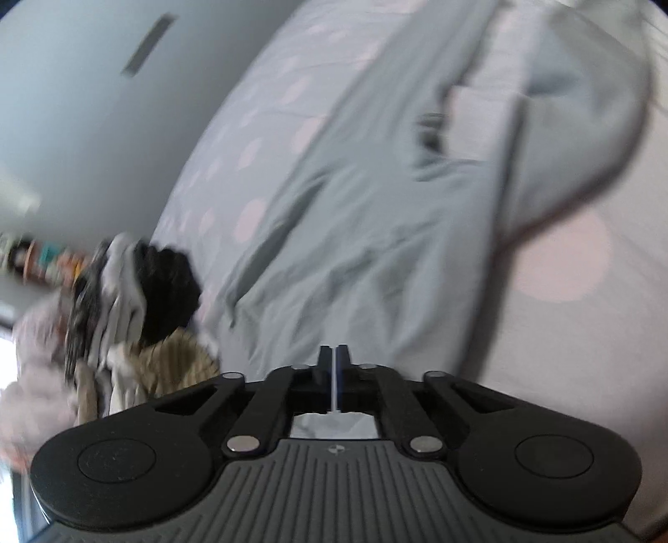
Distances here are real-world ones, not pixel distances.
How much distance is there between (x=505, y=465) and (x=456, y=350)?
0.123 m

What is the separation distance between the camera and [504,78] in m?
0.189

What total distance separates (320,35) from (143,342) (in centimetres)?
69.9

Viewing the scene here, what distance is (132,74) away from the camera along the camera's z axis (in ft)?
3.905

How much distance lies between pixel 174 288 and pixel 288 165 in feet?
0.849

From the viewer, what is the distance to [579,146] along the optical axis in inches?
5.37

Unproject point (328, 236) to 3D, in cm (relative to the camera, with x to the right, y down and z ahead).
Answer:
(-0.6, -3.8, 28.2)

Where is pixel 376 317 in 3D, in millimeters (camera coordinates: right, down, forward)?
(28, 27, 214)

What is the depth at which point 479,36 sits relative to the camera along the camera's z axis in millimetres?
217

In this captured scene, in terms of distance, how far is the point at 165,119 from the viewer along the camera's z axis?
56.10 inches

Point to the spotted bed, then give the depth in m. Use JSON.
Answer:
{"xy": [564, 293], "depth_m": 0.132}

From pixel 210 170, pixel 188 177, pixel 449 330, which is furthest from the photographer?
pixel 188 177

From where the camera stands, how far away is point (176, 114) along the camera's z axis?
143.8 cm

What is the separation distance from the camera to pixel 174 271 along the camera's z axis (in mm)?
481

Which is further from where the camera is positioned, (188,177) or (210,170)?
(188,177)

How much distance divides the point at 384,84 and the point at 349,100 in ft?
0.179

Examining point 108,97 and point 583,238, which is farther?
point 108,97

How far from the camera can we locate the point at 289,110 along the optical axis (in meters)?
0.463
